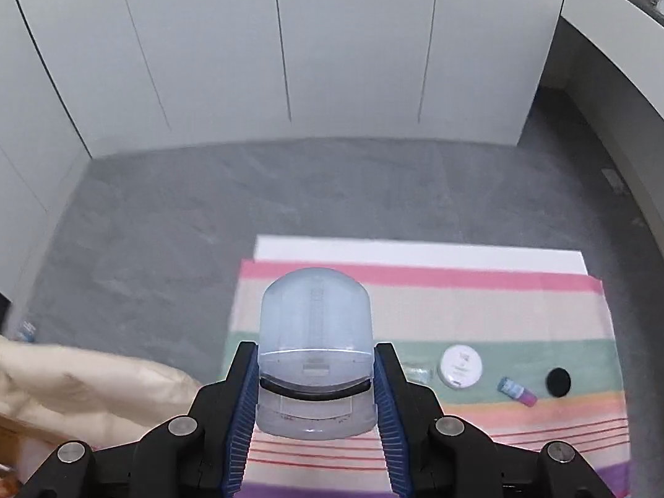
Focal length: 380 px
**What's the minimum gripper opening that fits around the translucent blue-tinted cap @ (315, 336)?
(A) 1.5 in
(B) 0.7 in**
A

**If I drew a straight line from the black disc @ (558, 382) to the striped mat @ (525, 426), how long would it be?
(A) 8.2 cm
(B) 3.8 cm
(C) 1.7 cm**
A

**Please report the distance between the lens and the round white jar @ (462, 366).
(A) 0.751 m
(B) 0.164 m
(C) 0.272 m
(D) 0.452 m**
D

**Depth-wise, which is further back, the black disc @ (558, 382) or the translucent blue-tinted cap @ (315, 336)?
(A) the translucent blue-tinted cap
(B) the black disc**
B

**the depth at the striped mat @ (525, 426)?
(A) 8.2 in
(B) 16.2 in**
B

